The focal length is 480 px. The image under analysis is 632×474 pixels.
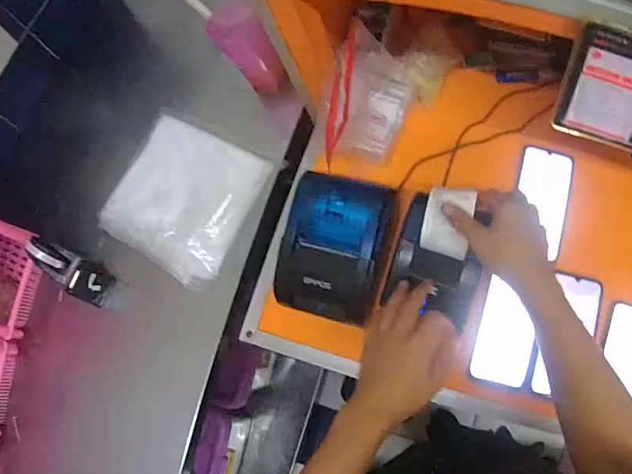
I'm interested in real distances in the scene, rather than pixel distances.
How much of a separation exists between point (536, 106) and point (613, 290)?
30.4 cm

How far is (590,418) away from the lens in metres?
0.340

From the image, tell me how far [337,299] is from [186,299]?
23.4cm

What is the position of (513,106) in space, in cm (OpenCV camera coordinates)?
(29.8, -20.6, 67.1)

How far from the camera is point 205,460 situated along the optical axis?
105.0 centimetres

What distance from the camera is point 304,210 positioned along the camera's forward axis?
601mm

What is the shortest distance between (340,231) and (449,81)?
0.311 meters

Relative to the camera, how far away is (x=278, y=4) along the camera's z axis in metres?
0.469

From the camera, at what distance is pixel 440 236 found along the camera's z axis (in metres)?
0.547

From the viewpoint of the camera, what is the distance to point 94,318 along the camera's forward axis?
0.718 m

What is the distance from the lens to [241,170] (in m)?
0.708

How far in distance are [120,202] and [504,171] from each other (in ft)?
1.980

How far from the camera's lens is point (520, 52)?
26.39 inches

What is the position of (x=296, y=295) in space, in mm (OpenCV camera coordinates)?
(-25, 75, 604)

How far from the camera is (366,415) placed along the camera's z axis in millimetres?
414

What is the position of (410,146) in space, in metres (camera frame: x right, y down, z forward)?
(0.137, -0.134, 0.685)
